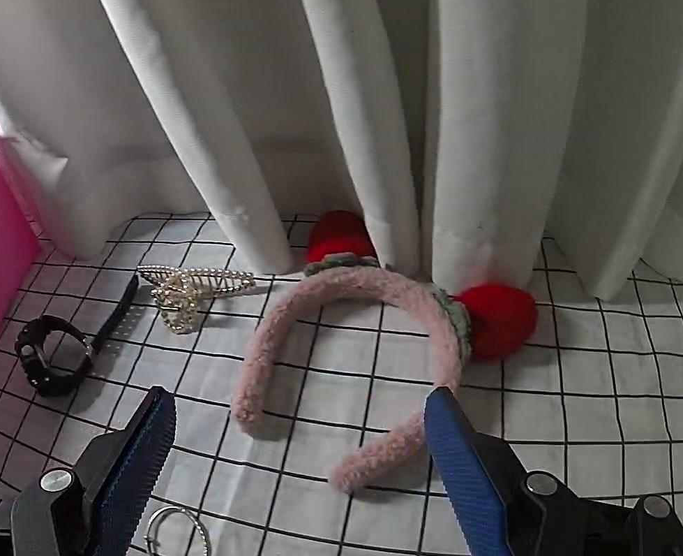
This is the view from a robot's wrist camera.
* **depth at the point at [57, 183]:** 33 centimeters
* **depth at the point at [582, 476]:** 23 centimeters
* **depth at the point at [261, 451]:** 26 centimeters
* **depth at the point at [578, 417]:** 26 centimeters
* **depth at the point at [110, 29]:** 27 centimeters
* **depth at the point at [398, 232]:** 30 centimeters
